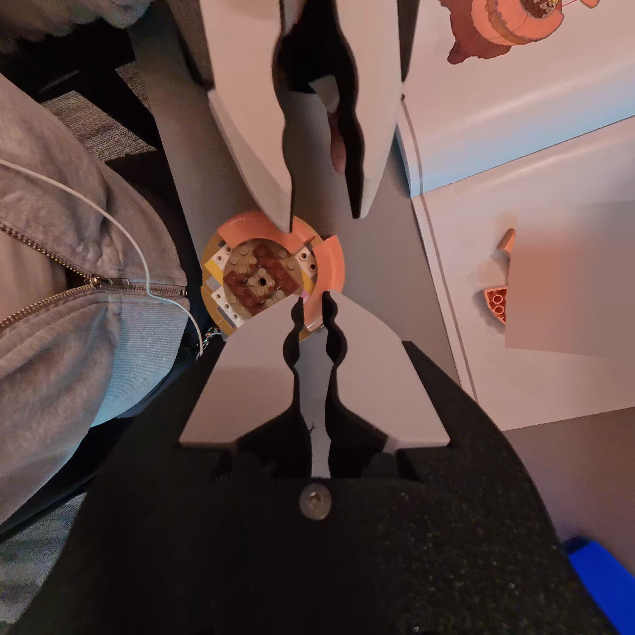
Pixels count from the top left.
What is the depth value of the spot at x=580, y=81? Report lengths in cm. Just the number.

16.2

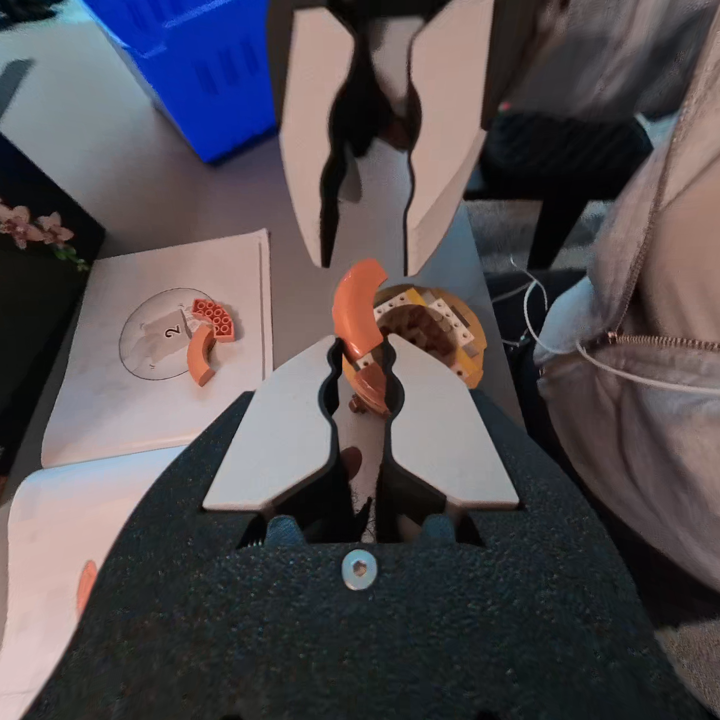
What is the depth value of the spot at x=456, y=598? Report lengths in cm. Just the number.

4.6

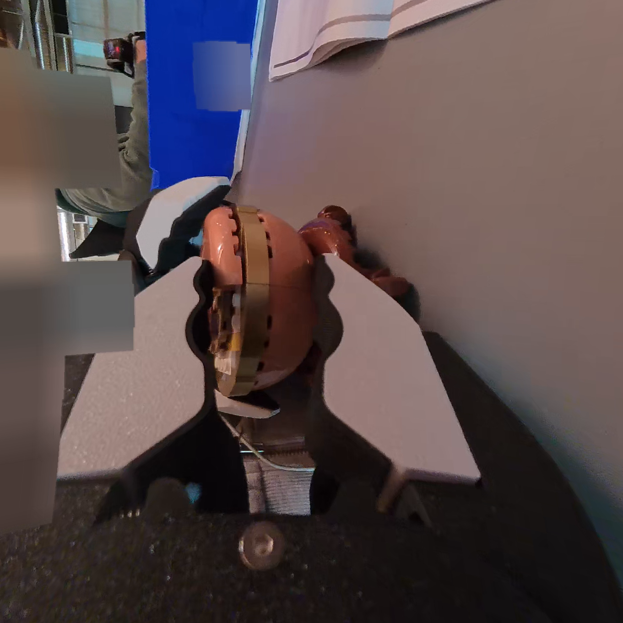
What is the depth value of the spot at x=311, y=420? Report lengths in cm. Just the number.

7.8

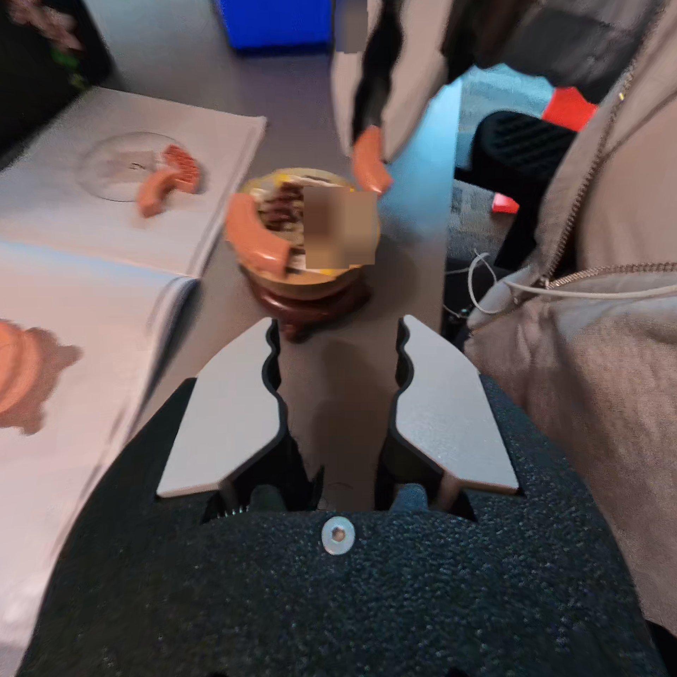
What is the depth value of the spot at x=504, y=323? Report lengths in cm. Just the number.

21.3

